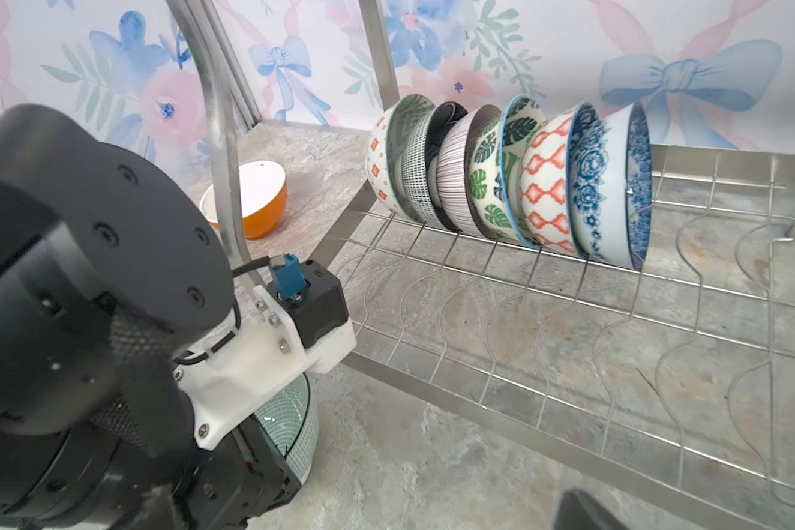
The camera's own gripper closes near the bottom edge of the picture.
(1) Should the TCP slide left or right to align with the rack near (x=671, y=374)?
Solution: I'd say right.
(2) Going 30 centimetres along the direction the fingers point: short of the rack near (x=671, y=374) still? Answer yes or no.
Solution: no
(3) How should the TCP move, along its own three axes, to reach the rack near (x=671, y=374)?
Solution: Move 23.2 centimetres to the right, 10.7 centimetres down and 17.6 centimetres forward.
